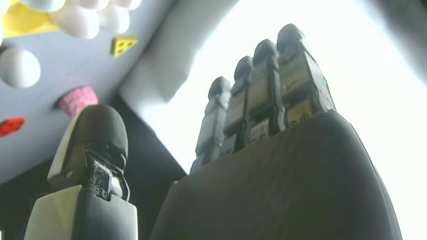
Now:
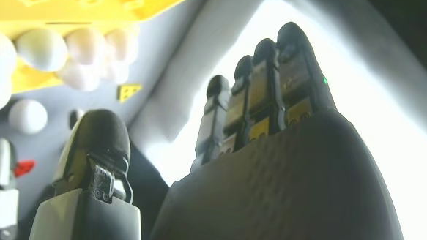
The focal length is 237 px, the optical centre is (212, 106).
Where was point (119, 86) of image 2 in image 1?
[114, 39]
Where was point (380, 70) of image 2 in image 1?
[397, 30]
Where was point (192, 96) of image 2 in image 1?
[193, 53]
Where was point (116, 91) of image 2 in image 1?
[110, 44]
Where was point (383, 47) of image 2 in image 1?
[403, 5]
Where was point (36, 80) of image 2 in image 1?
[29, 23]
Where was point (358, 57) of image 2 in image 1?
[376, 14]
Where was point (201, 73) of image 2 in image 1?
[204, 29]
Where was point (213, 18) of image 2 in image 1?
out of view
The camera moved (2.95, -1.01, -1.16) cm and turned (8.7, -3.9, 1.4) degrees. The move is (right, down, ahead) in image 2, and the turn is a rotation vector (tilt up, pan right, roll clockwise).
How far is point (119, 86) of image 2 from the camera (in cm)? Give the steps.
Match in image 1: (114, 39)
Lens distortion: small
Corrected for the turn = (114, 39) rotated by (-8.7, 3.9, -1.4) degrees = (134, 80)
Shift in x = 134 − 119 = 15 px
Pixels from centre = 134 − 212 = -78 px
Depth = (focal length × move right − pixels from centre × move ahead) ÷ shift = (237 × 2.95 − (-78) × (-1.16)) ÷ 15 = (699.15 − 90.48) ÷ 15 = 608.67 ÷ 15 = 40.6 cm
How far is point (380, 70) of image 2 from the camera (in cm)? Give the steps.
Match in image 1: (397, 30)
Lens distortion: small
Corrected for the turn = (397, 30) rotated by (-8.7, 3.9, -1.4) degrees = (415, 60)
Shift in x = 415 − 380 = 35 px
Pixels from centre = 415 − 212 = 203 px
Depth = (focal length × move right − pixels from centre × move ahead) ÷ shift = (237 × 2.95 − 203 × (-1.16)) ÷ 35 = (699.15 − (-235.48)) ÷ 35 = 934.63 ÷ 35 = 26.7 cm
